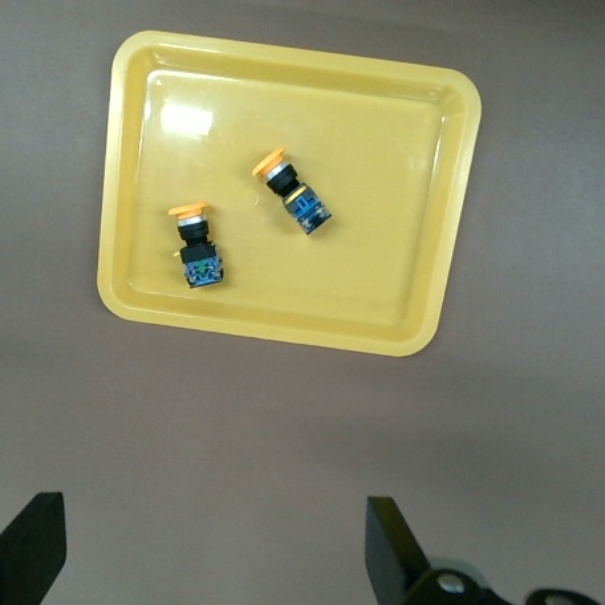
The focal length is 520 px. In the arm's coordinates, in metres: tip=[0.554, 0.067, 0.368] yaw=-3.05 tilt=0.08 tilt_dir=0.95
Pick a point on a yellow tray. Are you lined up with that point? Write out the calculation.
Yellow tray: pixel (378, 133)
Going straight down, the gripper lands at: (258, 316)
Error right in the picture ≈ 0.117 m
Error up in the picture ≈ 0.176 m
Picture right, in the arm's axes = (cos(yaw), sin(yaw)) = (cos(-3.05), sin(-3.05)) = (-0.996, -0.091)
Picture up, in the arm's axes = (-sin(yaw), cos(yaw)) = (0.091, -0.996)
Move = error right × picture right + error up × picture up = 0.117 × (-0.996, -0.091) + 0.176 × (0.091, -0.996) = (-0.101, -0.186) m
Target = tip + move = (0.554, 0.067) + (-0.101, -0.186) = (0.453, -0.119) m
Distance to move = √((-0.101)² + (-0.186)²) = 0.212 m
Lined up (within 0.02 m)? 0.212 ≥ 0.02, so no
